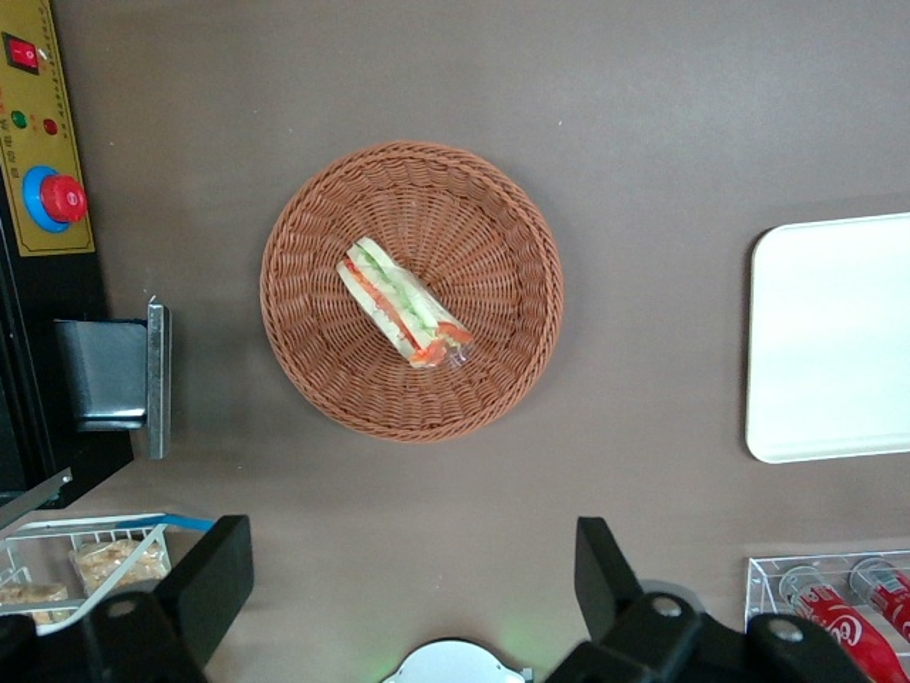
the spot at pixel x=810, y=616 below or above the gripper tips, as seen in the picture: Below.
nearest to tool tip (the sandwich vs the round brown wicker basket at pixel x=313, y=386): The sandwich.
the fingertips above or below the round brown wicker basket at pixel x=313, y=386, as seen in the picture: Below.
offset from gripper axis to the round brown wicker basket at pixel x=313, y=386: 0.133 m left, 0.051 m down.
